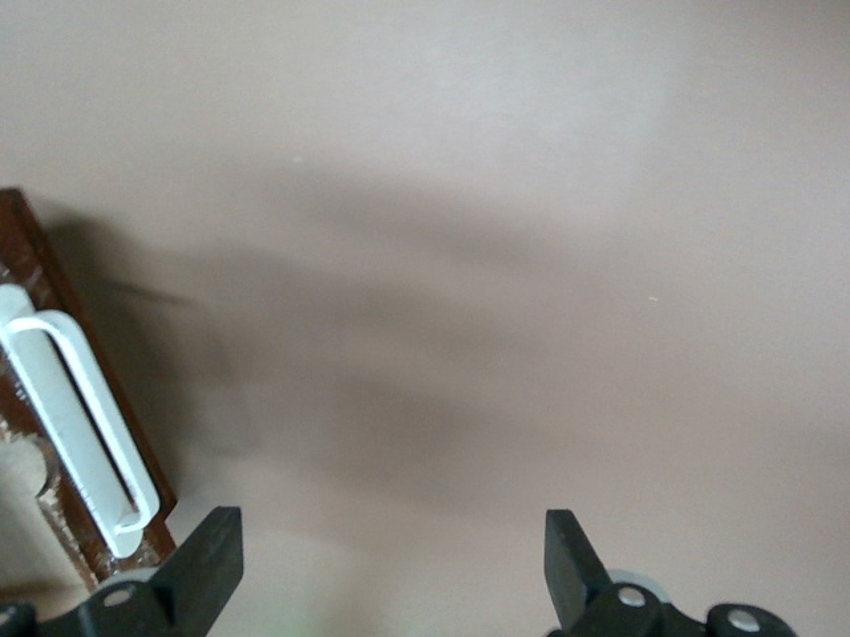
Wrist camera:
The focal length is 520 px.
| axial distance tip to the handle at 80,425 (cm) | 20 |
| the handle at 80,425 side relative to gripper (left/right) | left |
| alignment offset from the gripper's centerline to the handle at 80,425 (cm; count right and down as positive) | [-24, 5] |
